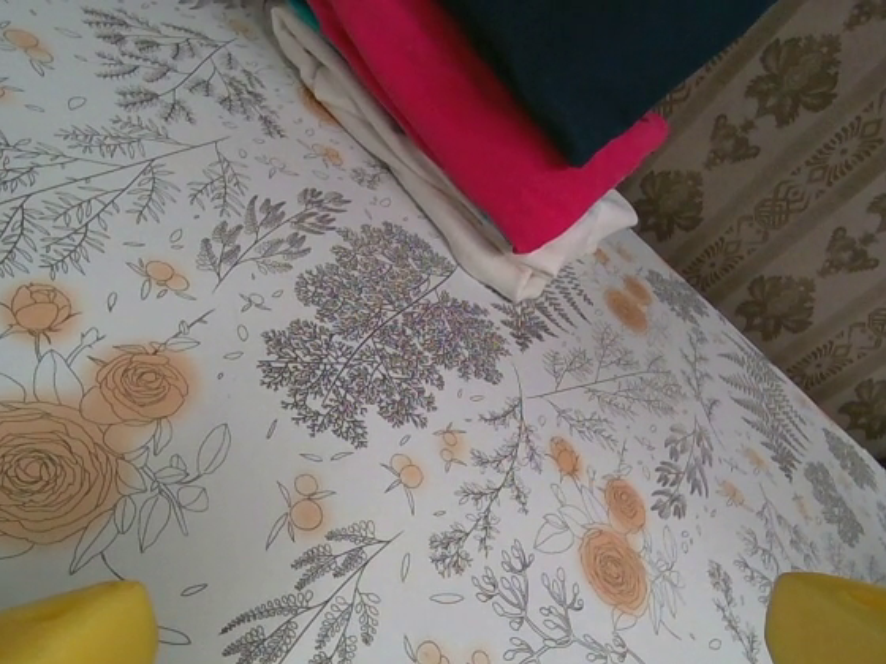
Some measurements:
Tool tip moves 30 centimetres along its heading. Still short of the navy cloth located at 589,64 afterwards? no
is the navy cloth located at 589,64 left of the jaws no
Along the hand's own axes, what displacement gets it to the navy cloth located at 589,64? 6.3 centimetres to the right; 8.0 centimetres up; 25.0 centimetres forward
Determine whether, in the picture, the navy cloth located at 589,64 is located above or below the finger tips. above
